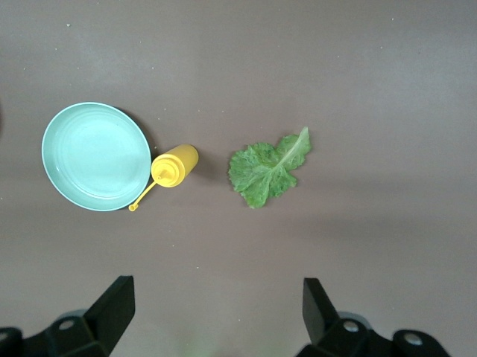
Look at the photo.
width of the blue plate in scene: 198 mm
nearest to cam (the blue plate|the yellow squeeze bottle): the yellow squeeze bottle
range the blue plate near [95, 150] to the yellow squeeze bottle near [171, 166]: 233 mm
